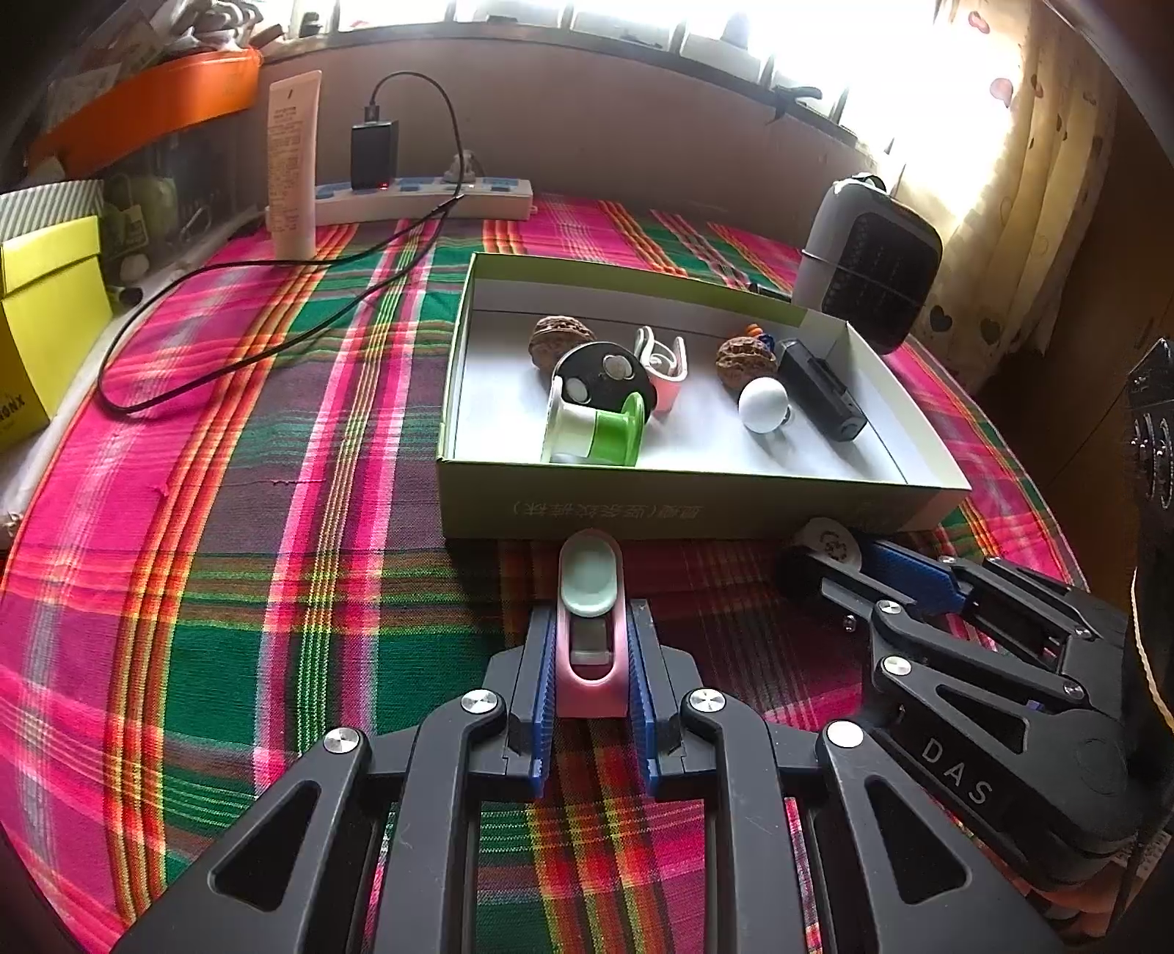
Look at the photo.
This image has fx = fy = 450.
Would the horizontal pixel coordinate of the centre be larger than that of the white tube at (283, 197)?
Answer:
yes
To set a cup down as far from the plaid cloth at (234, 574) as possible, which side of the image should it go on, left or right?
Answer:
right
